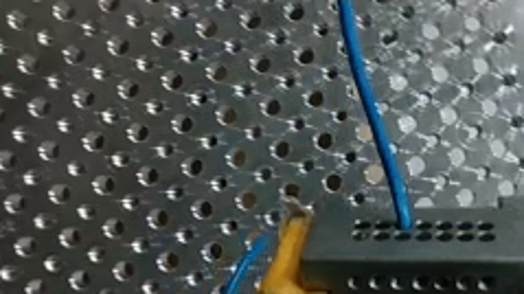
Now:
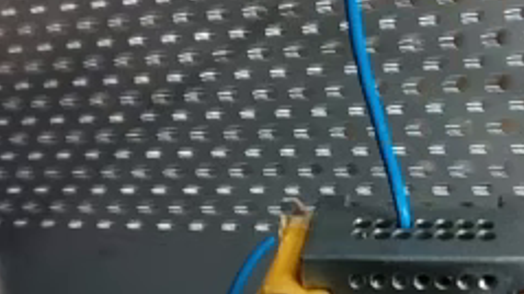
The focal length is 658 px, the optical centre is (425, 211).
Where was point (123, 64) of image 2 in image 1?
out of view
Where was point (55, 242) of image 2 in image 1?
out of view
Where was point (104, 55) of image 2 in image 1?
out of view
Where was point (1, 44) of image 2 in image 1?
out of view
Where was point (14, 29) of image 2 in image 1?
out of view
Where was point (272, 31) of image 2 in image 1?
out of view
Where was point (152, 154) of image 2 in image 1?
out of view
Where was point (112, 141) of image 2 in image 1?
out of view
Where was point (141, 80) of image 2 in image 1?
out of view
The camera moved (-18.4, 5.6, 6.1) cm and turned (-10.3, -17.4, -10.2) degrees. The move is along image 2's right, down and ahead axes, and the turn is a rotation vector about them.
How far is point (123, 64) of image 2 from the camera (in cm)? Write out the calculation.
In image 1: out of view, so can't triangulate
Depth ≈ 37.8 cm
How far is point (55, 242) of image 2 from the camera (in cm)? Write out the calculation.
In image 1: out of view, so can't triangulate
Depth ≈ 41.4 cm
